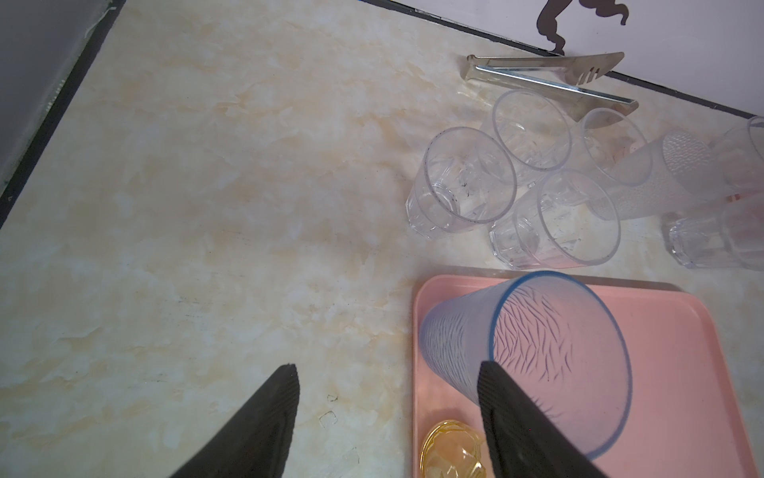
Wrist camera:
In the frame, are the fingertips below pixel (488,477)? No.
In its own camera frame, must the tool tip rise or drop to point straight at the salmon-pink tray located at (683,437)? Go down.
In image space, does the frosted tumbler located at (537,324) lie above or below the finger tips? The frosted tumbler located at (537,324) appears above the finger tips in the image.
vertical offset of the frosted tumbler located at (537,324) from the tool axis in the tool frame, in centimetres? Move 6.0 cm down.
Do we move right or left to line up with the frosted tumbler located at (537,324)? Easy: right.
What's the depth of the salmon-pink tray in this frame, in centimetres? Looks like 28.8 cm.
